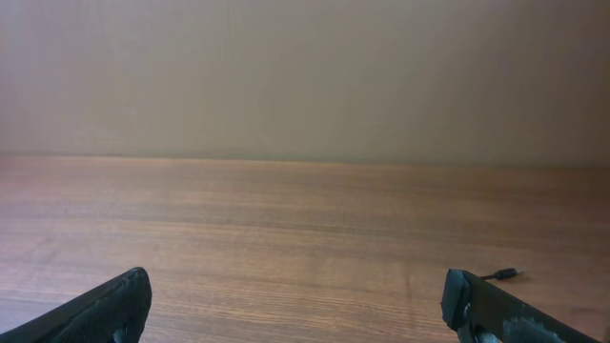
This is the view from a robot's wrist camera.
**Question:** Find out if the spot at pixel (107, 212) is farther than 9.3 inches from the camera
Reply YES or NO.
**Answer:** YES.

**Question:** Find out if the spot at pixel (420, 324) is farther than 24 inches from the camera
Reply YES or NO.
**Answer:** NO.

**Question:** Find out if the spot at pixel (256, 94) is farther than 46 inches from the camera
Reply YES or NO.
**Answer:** NO.

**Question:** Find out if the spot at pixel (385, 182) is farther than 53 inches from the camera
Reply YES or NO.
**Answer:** NO.

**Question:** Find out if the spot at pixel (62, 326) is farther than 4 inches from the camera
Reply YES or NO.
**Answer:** NO.

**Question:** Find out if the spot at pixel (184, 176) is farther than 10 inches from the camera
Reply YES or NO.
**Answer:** YES.

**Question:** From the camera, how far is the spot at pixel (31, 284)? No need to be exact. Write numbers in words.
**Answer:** Fourteen inches.

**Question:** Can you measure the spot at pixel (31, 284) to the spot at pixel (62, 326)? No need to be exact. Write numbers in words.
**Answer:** Sixteen inches.

